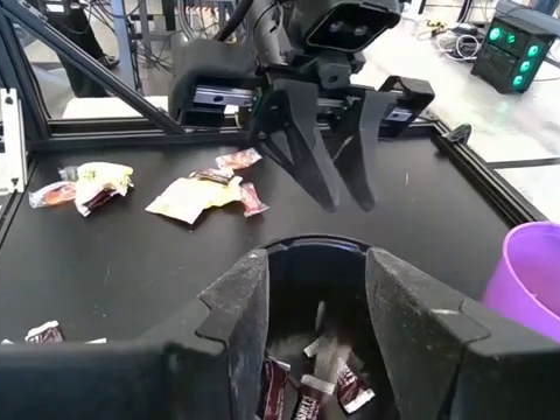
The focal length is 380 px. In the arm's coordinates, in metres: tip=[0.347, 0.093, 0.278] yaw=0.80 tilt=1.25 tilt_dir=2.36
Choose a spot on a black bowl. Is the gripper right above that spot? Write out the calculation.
Black bowl: at (319, 252)
Where the gripper would land: below the picture
Gap right in the picture: about 0.034 m
Gap up in the picture: about 0.171 m
Picture right, in the arm's axes = (cos(yaw), sin(yaw)) = (cos(0.80), sin(0.80)) = (0.697, 0.717)
Picture up, in the arm's axes = (-sin(yaw), cos(yaw)) = (-0.717, 0.697)
Move = gap right * picture right + gap up * picture up = 0.034 * (0.697, 0.717) + 0.171 * (-0.717, 0.697) = (-0.099, 0.144) m
Target = tip + move = (0.347, 0.093) + (-0.099, 0.144) = (0.248, 0.237) m
Length of the move = sqrt((-0.099)^2 + 0.144^2) = 0.175 m
Lined up (within 0.02 m)? 0.175 >= 0.02, so no
